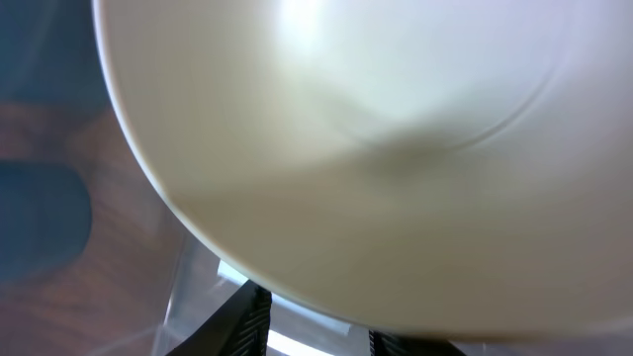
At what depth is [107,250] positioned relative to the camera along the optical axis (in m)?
0.19

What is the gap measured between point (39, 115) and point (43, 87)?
19 millimetres

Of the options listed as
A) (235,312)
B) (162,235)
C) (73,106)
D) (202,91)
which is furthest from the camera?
(73,106)

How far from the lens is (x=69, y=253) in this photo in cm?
20.2

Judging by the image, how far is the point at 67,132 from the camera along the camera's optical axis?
0.20 meters

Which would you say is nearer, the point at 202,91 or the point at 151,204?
the point at 202,91

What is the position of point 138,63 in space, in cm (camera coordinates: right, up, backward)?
(-5.3, 3.4, -9.6)

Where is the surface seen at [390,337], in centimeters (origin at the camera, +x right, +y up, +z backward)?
(1.5, -3.3, -6.5)

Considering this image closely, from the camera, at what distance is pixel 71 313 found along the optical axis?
20.7 centimetres

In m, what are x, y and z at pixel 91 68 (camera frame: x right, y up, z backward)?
(-0.136, 0.066, -0.195)

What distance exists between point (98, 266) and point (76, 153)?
7.2 centimetres

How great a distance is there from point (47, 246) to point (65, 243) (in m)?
0.01

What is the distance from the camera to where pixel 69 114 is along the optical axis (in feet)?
0.66

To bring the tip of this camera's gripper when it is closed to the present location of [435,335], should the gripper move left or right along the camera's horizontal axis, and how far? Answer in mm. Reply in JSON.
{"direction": "right", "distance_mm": 23}

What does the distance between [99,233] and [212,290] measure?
88 millimetres

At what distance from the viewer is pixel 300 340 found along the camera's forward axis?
0.15m

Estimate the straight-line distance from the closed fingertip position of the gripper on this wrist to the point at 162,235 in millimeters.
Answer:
119

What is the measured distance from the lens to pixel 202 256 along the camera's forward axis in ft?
0.55

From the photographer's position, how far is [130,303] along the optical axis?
0.19 metres

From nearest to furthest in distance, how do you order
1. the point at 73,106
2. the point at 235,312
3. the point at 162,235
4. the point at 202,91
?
1. the point at 235,312
2. the point at 202,91
3. the point at 162,235
4. the point at 73,106

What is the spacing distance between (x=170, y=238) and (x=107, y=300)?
6.5 cm

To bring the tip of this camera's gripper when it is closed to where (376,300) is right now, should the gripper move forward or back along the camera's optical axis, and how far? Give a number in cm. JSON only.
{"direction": "back", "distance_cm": 2.2}

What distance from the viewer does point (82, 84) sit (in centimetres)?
19.8

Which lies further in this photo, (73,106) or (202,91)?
(73,106)

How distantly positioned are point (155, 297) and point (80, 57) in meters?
0.15

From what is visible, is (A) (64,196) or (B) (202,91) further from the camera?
(A) (64,196)

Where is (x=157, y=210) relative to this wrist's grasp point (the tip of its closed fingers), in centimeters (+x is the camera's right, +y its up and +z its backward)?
(-8.7, 1.6, -8.5)
